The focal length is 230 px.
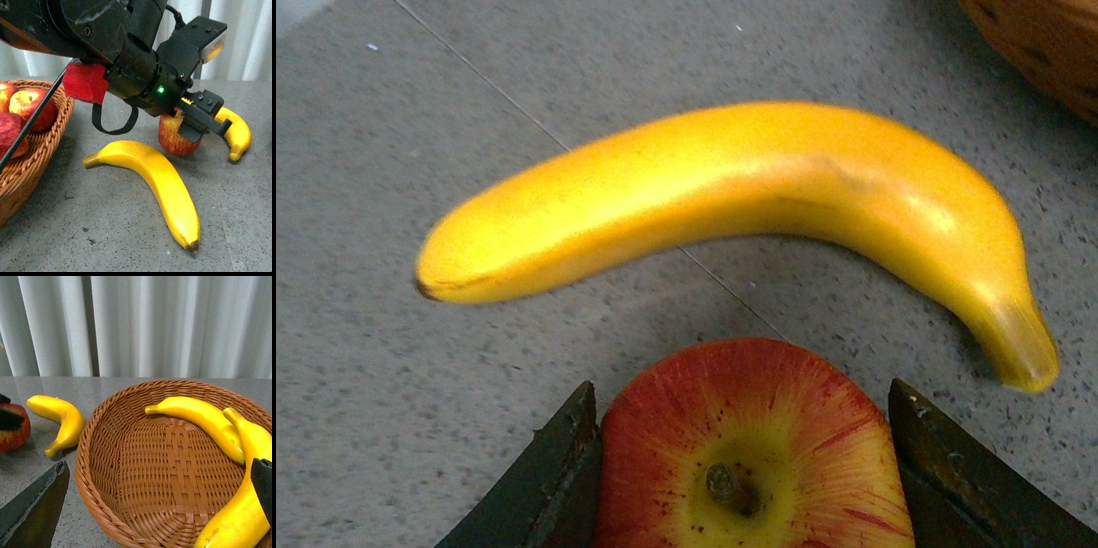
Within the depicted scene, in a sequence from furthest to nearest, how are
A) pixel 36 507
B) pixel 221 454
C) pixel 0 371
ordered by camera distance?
pixel 0 371 > pixel 221 454 > pixel 36 507

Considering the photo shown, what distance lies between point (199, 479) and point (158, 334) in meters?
0.435

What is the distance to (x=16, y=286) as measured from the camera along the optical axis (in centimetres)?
55.8

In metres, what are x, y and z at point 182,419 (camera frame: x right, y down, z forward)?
(0.083, 0.013, 0.407)

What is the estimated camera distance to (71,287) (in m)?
0.536

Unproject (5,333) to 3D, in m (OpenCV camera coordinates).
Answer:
(-0.343, -0.207, 0.588)

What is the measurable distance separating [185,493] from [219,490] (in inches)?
1.67

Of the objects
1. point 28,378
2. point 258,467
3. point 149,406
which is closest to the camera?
point 258,467

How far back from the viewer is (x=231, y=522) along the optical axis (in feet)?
0.614

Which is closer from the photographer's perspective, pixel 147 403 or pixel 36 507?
pixel 36 507

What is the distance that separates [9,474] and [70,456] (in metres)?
0.084

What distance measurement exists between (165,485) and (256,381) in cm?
47.7

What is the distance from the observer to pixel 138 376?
0.670 meters

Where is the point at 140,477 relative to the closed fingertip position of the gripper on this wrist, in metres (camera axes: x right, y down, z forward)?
(-0.001, 0.060, 0.189)

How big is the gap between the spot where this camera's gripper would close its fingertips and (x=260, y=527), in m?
0.149

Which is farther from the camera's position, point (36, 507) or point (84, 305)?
point (84, 305)

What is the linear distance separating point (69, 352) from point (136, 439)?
15.88 inches

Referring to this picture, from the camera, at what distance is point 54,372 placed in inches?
26.06

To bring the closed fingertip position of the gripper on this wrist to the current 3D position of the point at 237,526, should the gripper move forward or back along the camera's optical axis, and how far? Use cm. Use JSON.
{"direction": "forward", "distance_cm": 8.4}

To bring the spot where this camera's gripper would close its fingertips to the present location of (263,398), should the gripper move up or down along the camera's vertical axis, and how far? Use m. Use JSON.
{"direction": "up", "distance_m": 0.056}

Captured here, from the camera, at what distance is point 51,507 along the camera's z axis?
0.083m

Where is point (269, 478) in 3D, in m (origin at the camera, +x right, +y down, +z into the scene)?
(0.052, 0.026, 0.088)

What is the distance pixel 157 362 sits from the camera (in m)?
0.646

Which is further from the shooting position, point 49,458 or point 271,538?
point 49,458

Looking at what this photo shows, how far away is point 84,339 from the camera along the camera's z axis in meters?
0.605

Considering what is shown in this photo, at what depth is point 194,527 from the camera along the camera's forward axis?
22.7cm

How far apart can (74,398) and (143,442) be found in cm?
23.8
